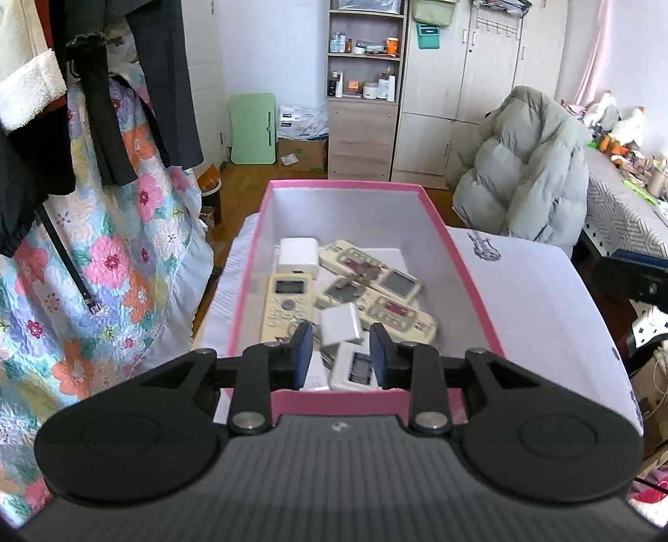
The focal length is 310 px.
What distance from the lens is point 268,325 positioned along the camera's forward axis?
12.88 inches

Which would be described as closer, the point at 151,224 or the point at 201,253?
the point at 151,224

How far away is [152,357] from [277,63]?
203.3cm

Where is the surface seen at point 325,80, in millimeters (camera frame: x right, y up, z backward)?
(-84, 1199, -1852)

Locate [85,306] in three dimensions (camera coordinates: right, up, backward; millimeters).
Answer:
(-667, -127, -618)

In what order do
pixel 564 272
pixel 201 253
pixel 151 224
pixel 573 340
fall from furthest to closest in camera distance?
pixel 201 253 > pixel 151 224 > pixel 564 272 > pixel 573 340

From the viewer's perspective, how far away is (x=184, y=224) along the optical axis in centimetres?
108.5

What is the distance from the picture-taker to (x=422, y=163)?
206.3 cm

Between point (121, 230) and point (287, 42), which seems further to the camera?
point (287, 42)

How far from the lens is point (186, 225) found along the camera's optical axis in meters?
1.097

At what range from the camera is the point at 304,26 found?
1.705 m

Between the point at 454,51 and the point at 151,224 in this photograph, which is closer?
the point at 151,224

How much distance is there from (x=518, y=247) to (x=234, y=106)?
2304 mm

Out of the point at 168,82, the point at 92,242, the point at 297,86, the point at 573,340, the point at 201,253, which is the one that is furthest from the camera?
the point at 297,86

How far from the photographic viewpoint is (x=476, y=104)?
5.702 ft

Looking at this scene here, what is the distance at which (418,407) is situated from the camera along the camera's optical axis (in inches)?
2.49

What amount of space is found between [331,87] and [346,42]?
1.106 ft

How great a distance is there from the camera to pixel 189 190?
1142 mm

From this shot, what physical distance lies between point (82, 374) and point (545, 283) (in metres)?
1.054

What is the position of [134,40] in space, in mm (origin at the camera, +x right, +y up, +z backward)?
(-605, 652, -601)

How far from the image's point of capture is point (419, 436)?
0.055 meters

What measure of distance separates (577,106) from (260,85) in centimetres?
218.8

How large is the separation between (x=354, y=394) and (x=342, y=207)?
11.06 inches
